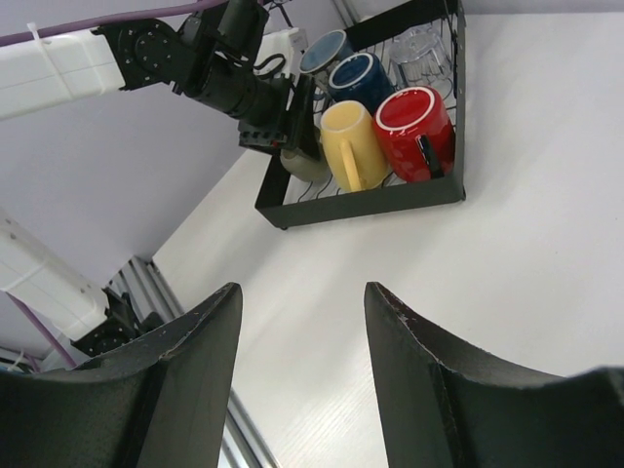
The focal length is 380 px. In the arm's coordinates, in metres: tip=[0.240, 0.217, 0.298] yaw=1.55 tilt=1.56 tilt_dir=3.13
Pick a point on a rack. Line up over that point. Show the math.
Rack: pixel (319, 202)
Spot straight below the gripper: (463, 432)
Error right in the picture ≈ -0.104 m
Error up in the picture ≈ 0.276 m
Picture right, in the arm's axes = (cos(yaw), sin(yaw)) = (cos(1.55), sin(1.55)) = (0.021, 1.000)
Picture up, in the arm's axes = (-sin(yaw), cos(yaw)) = (-1.000, 0.021)
Move = error right * picture right + error up * picture up = -0.104 * (0.021, 1.000) + 0.276 * (-1.000, 0.021) = (-0.278, -0.098) m
New position = tip + move = (0.240, 0.217) + (-0.278, -0.098) = (-0.038, 0.119) m
Distance to move = sqrt((-0.278)^2 + (-0.098)^2) = 0.295 m
Already lined up (within 0.02 m)? 0.295 >= 0.02, so no
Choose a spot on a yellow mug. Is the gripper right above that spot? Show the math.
Yellow mug: pixel (356, 160)
Spot straight below the gripper: (463, 432)
Error right in the picture ≈ -0.038 m
Error up in the picture ≈ 0.298 m
Picture right, in the arm's axes = (cos(yaw), sin(yaw)) = (cos(1.55), sin(1.55)) = (0.021, 1.000)
Picture up, in the arm's axes = (-sin(yaw), cos(yaw)) = (-1.000, 0.021)
Move = error right * picture right + error up * picture up = -0.038 * (0.021, 1.000) + 0.298 * (-1.000, 0.021) = (-0.299, -0.032) m
New position = tip + move = (0.240, 0.217) + (-0.299, -0.032) = (-0.059, 0.185) m
Distance to move = sqrt((-0.299)^2 + (-0.032)^2) = 0.301 m
Lined up (within 0.02 m)? 0.301 >= 0.02, so no
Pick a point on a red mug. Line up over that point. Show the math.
Red mug: pixel (412, 114)
Spot straight below the gripper: (463, 432)
Error right in the picture ≈ 0.045 m, ignoring height (the point only appears left of the landing spot because of the viewpoint)
Error up in the picture ≈ 0.301 m
Picture right, in the arm's axes = (cos(yaw), sin(yaw)) = (cos(1.55), sin(1.55)) = (0.021, 1.000)
Picture up, in the arm's axes = (-sin(yaw), cos(yaw)) = (-1.000, 0.021)
Move = error right * picture right + error up * picture up = 0.045 * (0.021, 1.000) + 0.301 * (-1.000, 0.021) = (-0.300, 0.051) m
New position = tip + move = (0.240, 0.217) + (-0.300, 0.051) = (-0.060, 0.268) m
Distance to move = sqrt((-0.300)^2 + 0.051^2) = 0.304 m
Already lined up (within 0.02 m)? 0.304 >= 0.02, so no
